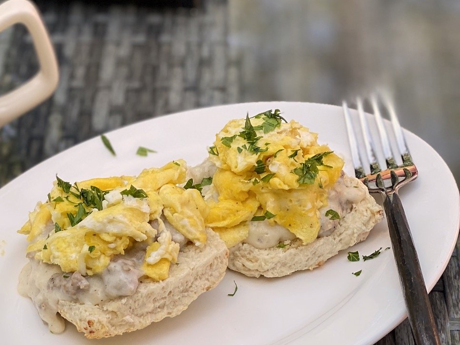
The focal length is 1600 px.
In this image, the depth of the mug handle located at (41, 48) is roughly 76.5 centimetres.
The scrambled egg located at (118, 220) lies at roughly 65.2 centimetres from the camera.
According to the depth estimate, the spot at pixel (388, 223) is 68.3 centimetres from the camera.
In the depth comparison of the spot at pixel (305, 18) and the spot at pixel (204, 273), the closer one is the spot at pixel (204, 273).
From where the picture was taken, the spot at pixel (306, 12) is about 89.7 centimetres away.
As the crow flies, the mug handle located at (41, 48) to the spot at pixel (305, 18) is 19.4 centimetres.
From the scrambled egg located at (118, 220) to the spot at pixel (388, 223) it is 12.0 centimetres.
